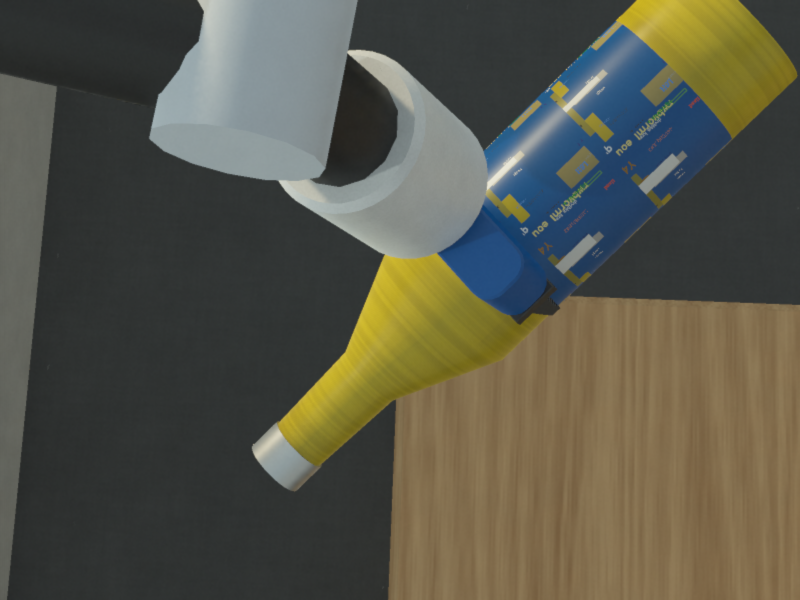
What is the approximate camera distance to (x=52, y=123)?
5.206ft

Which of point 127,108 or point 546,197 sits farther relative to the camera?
point 127,108

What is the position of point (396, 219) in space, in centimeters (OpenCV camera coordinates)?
(-0.1, -3.0, 58.1)

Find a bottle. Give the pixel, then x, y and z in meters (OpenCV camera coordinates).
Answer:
(552,204), at (0.067, -0.042, 0.696)

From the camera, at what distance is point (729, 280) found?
155.9 centimetres

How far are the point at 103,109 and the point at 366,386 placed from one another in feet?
3.065

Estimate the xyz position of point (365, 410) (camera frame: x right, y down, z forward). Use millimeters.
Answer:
(-16, 52, 738)

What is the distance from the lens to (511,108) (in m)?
1.592

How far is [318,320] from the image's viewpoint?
5.091 feet

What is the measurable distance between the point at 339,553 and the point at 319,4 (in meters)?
1.076

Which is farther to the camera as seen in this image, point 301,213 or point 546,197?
point 301,213

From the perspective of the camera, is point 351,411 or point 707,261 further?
point 707,261

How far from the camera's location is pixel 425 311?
70.8 centimetres

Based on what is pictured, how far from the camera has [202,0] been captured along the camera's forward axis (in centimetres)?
48.5

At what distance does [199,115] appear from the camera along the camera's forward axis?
47.5 centimetres

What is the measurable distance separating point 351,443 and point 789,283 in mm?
459

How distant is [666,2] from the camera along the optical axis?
0.695 metres

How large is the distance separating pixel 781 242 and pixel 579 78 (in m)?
0.913
